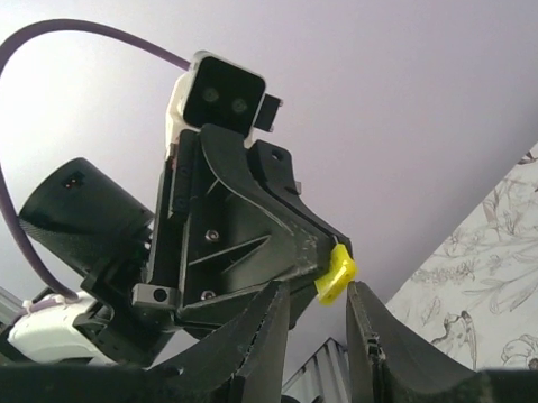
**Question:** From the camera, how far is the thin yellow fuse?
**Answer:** 14.2 cm

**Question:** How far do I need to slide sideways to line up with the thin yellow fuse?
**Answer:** right 1.2 cm

